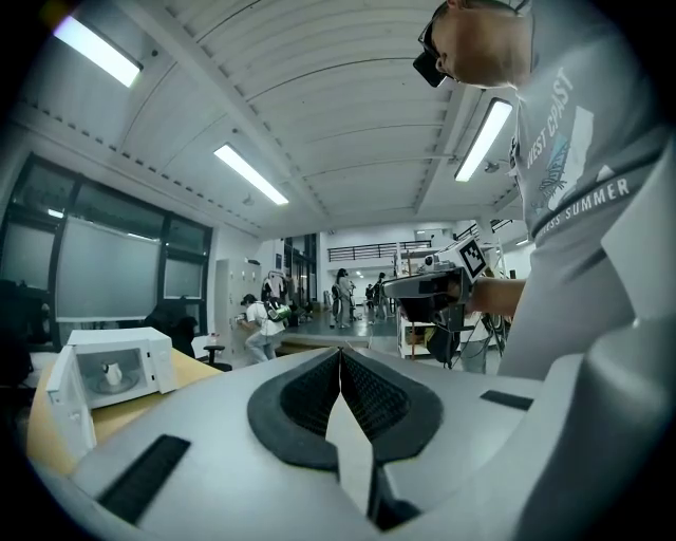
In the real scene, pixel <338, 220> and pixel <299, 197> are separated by 1.1 metres, point to point.
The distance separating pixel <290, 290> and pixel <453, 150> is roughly 4.8 metres.
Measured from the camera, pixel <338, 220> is 3.5 metres away.
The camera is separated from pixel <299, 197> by 2.8 metres.
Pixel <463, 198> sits 2.7 metres from the camera.
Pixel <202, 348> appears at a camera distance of 2.3 metres.
